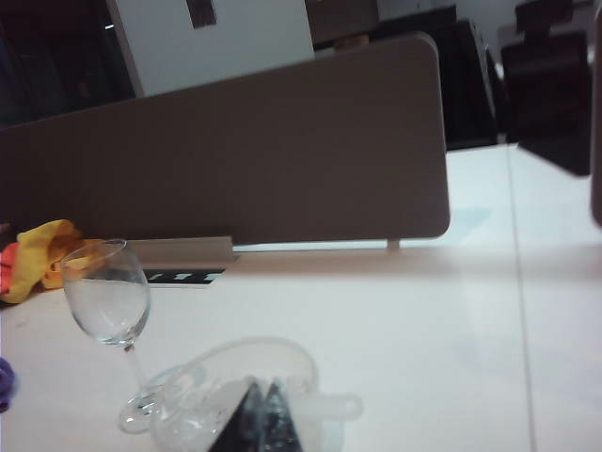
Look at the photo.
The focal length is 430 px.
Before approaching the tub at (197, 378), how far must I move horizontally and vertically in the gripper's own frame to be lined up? Move the gripper 109 millimeters left and 284 millimeters down.
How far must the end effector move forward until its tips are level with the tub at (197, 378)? 230 millimeters or so.
